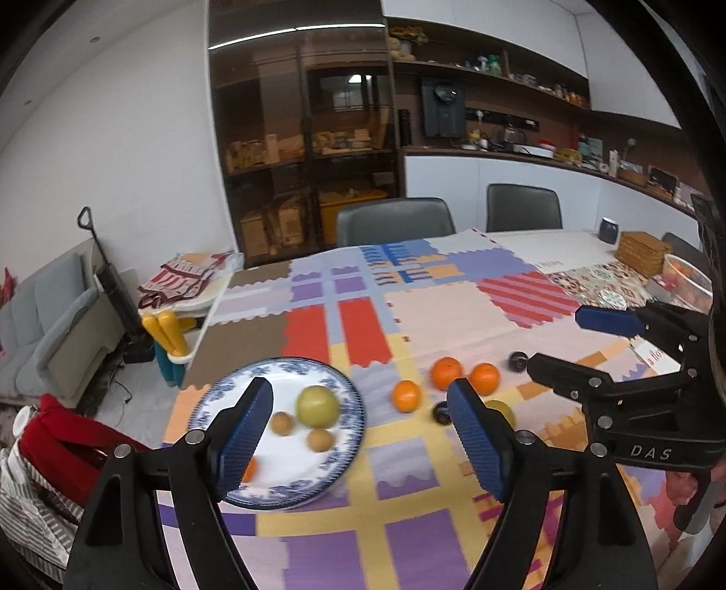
Suppose the smaller oval orange fruit @ (447, 369) gets towed away from the green apple @ (316, 406). Which side of the smaller oval orange fruit @ (447, 369) is at the front, right or left?
right
Sweeping a sheet leftward across the whole view, which ends up covered last: the green apple @ (316, 406) or the smaller oval orange fruit @ (447, 369)?
the green apple
